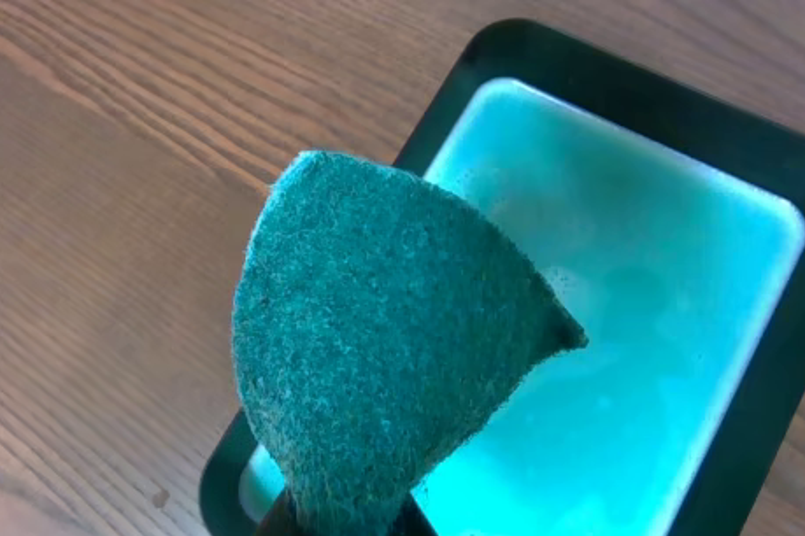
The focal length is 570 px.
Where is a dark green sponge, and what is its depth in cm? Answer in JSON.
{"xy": [400, 314], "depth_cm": 7.8}
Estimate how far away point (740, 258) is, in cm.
26.3
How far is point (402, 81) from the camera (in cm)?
30.5
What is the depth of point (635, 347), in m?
0.260
